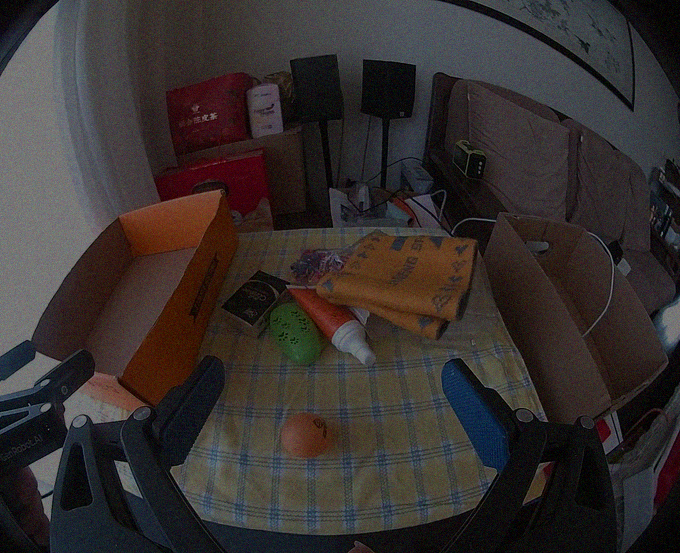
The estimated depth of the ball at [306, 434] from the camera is 16.9 cm.
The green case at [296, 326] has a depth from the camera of 25.6 cm.
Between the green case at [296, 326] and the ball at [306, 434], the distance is 11.1 cm.
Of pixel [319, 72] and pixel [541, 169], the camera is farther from pixel [541, 169].
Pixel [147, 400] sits 15.9 cm from the camera.
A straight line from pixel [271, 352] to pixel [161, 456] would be 21.7 cm long.
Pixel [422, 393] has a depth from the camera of 22.5 cm.
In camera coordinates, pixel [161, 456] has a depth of 4.9 cm.
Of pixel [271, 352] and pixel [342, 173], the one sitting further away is pixel [342, 173].
